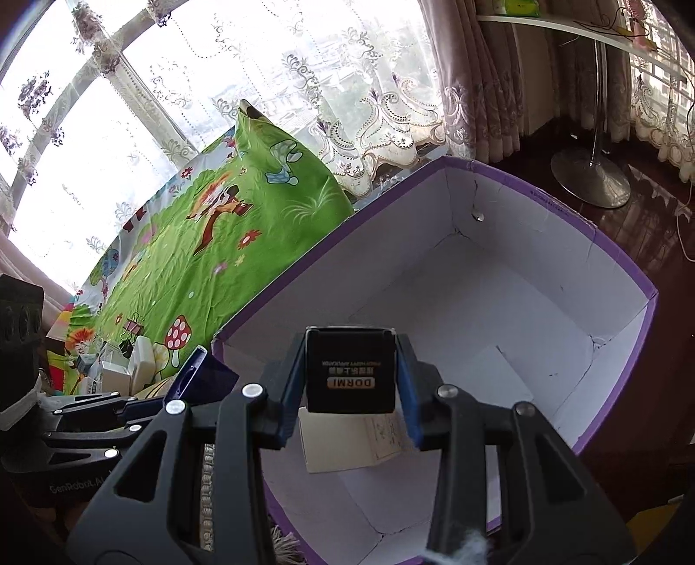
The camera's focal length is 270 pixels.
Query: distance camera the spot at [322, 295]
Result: The camera is 26.8 centimetres from the spot at [322, 295].
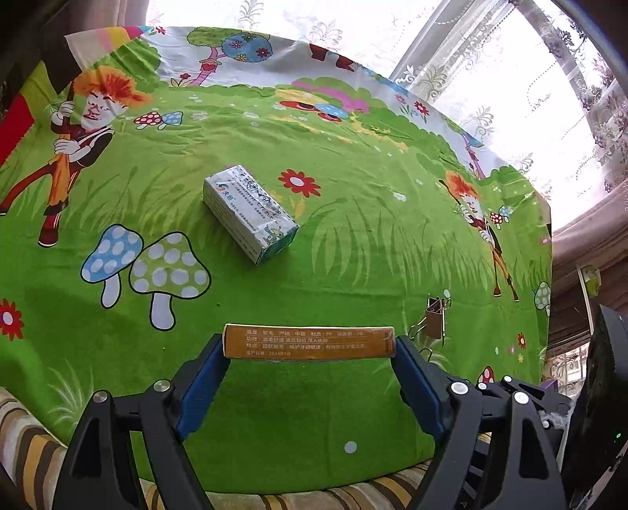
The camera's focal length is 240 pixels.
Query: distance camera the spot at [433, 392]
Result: The camera is 6.8 centimetres from the spot at [433, 392].
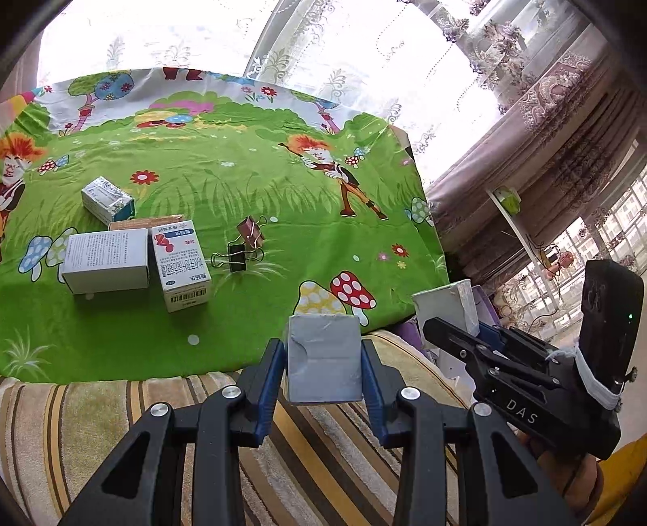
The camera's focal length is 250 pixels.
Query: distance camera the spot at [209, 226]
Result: The camera is 25.3 centimetres from the spot at [209, 226].
